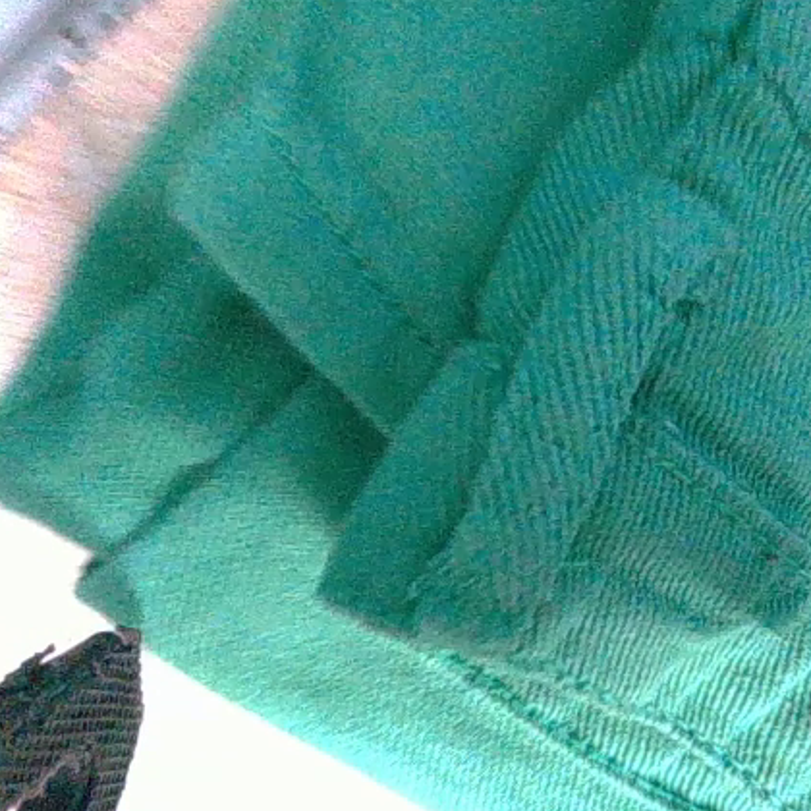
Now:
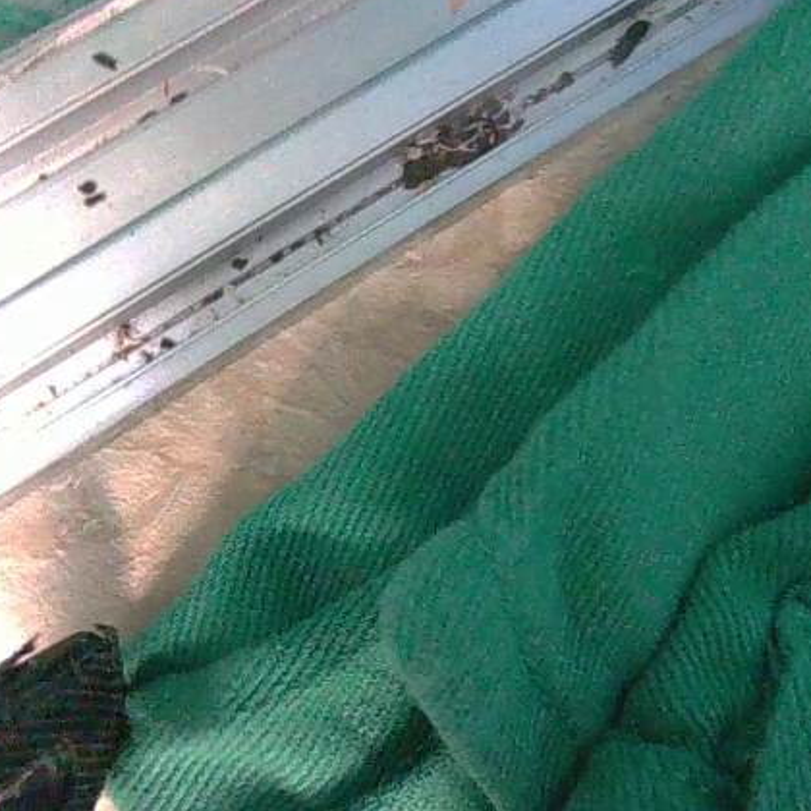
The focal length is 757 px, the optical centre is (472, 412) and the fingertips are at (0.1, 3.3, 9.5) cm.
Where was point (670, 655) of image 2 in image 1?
[505, 250]
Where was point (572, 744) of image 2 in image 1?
[424, 343]
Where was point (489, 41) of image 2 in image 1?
out of view
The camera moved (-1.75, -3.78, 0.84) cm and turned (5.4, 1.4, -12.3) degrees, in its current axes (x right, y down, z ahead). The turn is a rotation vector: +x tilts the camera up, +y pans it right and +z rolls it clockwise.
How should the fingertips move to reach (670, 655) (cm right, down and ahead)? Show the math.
Match in image 1: (505, 250)
Lens distortion: small
Corrected for the turn = (505, 250) rotated by (-5.4, -1.4, 12.3) degrees = (512, 332)
Shift in y = 332 − 655 = -323 px
Pixels from centre = 332 − 412 = -80 px
Depth = (focal length × move down − pixels from centre × move ahead) / shift = (757 × (-3.78) − (-80) × 0.84) / (-323) = (-2861.46 − (-67.2)) / (-323) = -2794.26 / (-323) = 8.7 cm
Right of the camera = (x − centre x) × depth / focal length = (670 − 472) × 8.7 / 757 = 2.3 cm
Down from the camera = (y − centre y) × depth / focal length = (655 − 412) × 8.7 / 757 = 2.8 cm
From the fingertips = (right, down, depth) − fingertips = (2.3, 2.8, 8.7) − (0.1, 3.3, 9.5) = (2.2, -0.5, -0.8) cm
Between the fingers? maybe
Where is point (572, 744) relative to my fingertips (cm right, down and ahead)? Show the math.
Match in image 1: (424, 343)
Lens distortion: small
Corrected for the turn = (424, 343) rotated by (-5.4, -1.4, 12.3) degrees = (414, 403)
Shift in y = 403 − 744 = -341 px
Pixels from centre = 403 − 412 = -9 px
Depth = (focal length × move down − pixels from centre × move ahead) / shift = (757 × (-3.78) − (-9) × 0.84) / (-341) = (-2861.46 − (-7.56)) / (-341) = -2853.9 / (-341) = 8.4 cm
Right of the camera = (x − centre x) × depth / focal length = (572 − 472) × 8.4 / 757 = 1.1 cm
Down from the camera = (y − centre y) × depth / focal length = (744 − 412) × 8.4 / 757 = 3.7 cm
From the fingertips = (right, down, depth) − fingertips = (1.1, 3.7, 8.4) − (0.1, 3.3, 9.5) = (1.0, 0.4, -1.1) cm
Between the fingers? yes
